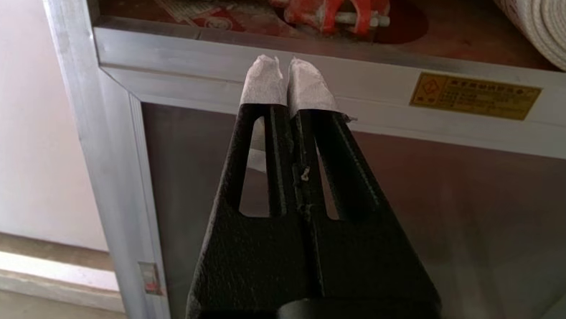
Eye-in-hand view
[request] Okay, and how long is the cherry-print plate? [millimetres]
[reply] Cherry-print plate not visible
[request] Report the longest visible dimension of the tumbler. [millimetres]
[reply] No tumbler in this image
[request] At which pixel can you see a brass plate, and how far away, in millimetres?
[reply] (475, 95), 371 mm
